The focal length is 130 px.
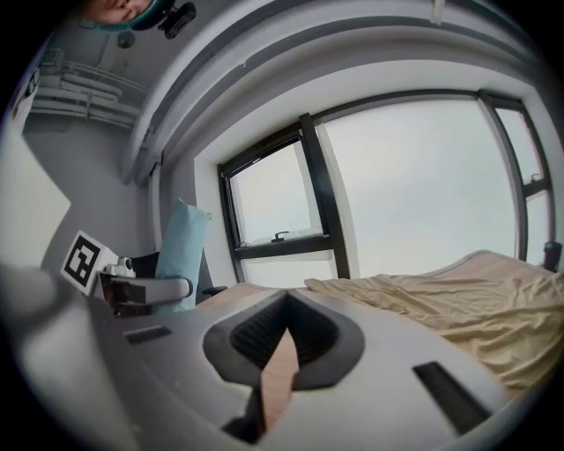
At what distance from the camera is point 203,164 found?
1054 millimetres

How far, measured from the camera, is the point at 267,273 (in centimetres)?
111.1

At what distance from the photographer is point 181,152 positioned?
1103mm

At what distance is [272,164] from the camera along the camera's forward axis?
104.3 centimetres

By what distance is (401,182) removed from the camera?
663mm

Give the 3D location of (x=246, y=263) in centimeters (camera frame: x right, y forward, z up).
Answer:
(-36.9, 120.5, -38.6)

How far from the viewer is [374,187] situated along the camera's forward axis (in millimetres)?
745

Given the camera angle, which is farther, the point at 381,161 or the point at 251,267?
the point at 251,267

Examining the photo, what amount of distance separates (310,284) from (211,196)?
106.6 cm

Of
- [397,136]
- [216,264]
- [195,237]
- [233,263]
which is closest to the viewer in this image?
[195,237]

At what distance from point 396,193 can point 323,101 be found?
2.506 ft

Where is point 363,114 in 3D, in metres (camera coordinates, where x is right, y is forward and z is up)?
(0.560, 0.715, 0.777)

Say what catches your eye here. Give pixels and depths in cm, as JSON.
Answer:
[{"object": "blue pillow", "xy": [179, 252], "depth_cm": 15.1}]

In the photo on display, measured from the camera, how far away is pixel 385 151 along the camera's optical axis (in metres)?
0.686

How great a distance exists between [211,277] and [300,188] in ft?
3.170

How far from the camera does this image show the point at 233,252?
1.168m

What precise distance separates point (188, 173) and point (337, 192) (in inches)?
50.12

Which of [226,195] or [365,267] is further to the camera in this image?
[226,195]
